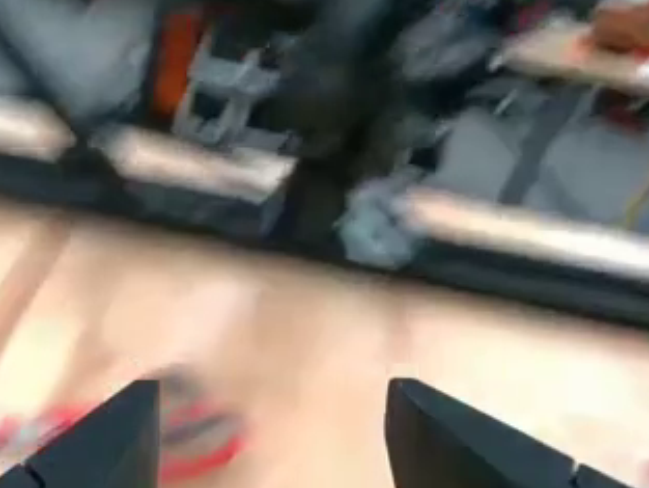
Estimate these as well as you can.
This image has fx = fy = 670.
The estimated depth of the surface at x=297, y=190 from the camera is 49.5 centimeters.
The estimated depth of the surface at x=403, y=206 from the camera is 53.6 centimeters.
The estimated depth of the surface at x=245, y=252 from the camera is 51.1 centimeters.
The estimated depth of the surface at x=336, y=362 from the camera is 42.3 centimeters.
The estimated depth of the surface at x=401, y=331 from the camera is 47.3 centimeters.
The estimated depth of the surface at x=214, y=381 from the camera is 37.6 centimeters.
